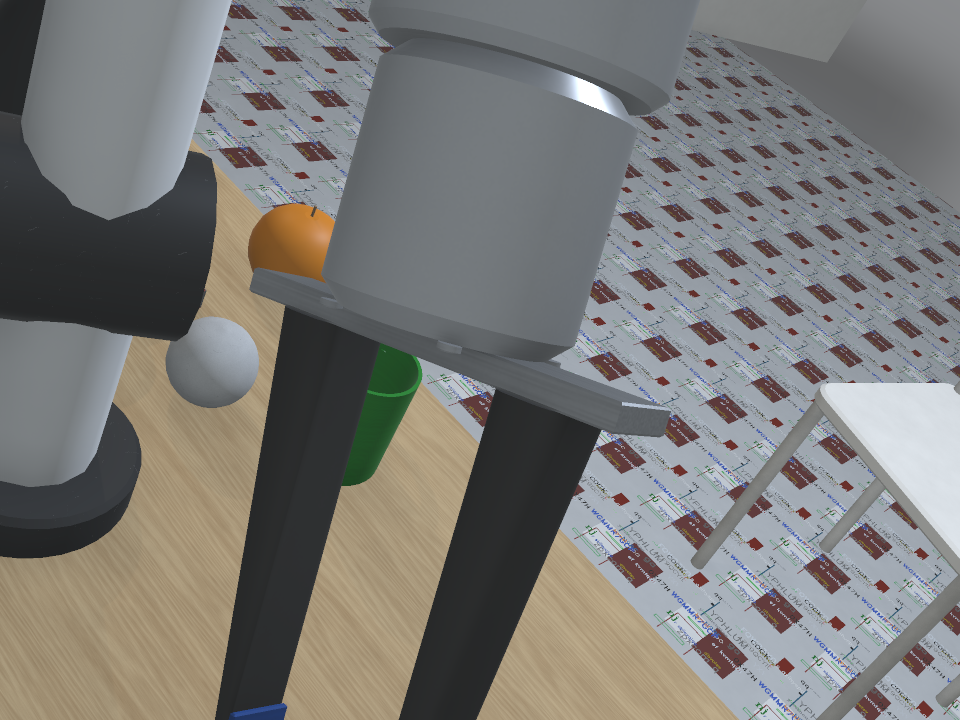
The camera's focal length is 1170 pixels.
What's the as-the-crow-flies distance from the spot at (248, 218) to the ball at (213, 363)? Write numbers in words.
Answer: two hundred eighty-nine millimetres
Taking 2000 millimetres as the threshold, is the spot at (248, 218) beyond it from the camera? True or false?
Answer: false
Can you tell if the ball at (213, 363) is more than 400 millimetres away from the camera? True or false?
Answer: true
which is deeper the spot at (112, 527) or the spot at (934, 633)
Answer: the spot at (934, 633)
